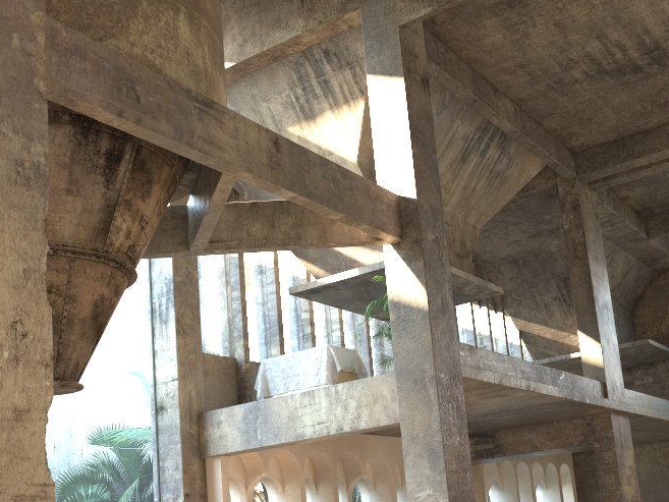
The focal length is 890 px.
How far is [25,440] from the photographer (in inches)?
223

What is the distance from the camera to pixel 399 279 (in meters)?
12.0

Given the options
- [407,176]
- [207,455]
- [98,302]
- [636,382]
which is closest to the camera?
[98,302]

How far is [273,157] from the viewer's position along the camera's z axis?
10.2 meters

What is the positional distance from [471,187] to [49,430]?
41905mm

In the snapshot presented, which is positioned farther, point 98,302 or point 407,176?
point 407,176

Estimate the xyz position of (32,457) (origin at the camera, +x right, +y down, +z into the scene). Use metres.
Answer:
(-1.89, 1.30, 5.65)

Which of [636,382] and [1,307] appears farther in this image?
[636,382]

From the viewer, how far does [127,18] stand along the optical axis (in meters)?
9.04

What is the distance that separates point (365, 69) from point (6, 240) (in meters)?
9.01

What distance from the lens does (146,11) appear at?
922 cm

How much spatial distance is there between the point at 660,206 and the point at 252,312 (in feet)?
59.7

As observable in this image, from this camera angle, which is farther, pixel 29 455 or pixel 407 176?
pixel 407 176

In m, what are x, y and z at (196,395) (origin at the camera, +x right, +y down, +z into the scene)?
(-2.20, 2.31, 14.30)

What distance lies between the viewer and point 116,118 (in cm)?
838

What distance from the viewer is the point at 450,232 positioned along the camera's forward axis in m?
17.1

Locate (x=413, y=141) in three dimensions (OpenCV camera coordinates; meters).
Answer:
(1.10, -1.49, 12.47)

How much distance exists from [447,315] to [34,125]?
687 centimetres

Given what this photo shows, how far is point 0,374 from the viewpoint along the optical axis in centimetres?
565

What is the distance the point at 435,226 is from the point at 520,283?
12558mm

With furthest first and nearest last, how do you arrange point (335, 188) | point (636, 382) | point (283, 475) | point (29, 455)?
point (636, 382) → point (283, 475) → point (335, 188) → point (29, 455)

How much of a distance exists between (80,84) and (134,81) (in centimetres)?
67

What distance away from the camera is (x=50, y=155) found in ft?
29.4
